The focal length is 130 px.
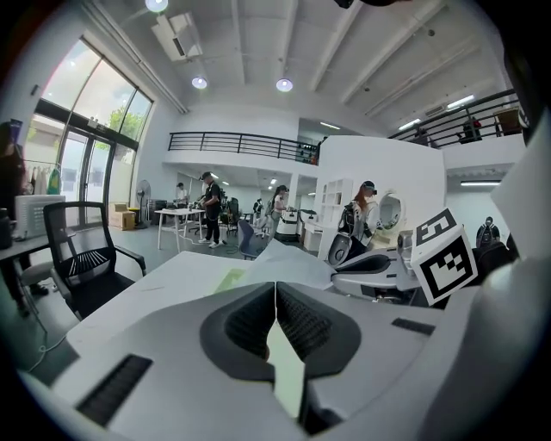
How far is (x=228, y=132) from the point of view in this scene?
4.85m

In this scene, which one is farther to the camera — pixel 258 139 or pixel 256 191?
pixel 256 191

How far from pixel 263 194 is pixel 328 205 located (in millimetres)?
5668

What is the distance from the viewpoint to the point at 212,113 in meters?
4.68

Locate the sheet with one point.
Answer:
(288, 262)

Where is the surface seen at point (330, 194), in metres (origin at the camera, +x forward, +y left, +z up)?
(3.522, -1.578, 0.658)

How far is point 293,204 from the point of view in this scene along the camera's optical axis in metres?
5.30

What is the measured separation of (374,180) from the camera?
7.334 feet

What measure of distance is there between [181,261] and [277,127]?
6.14m

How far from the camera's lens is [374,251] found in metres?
0.19

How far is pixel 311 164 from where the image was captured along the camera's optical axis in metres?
5.15

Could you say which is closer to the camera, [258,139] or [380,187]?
[380,187]

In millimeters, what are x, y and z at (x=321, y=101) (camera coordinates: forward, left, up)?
(4868, -2261, 5610)

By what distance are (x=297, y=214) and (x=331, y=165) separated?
2030 mm

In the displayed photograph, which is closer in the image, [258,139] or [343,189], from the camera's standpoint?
[343,189]

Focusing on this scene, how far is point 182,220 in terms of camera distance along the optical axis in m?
4.42

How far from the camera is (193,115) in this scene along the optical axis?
461.0 cm

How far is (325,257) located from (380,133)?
7557 millimetres
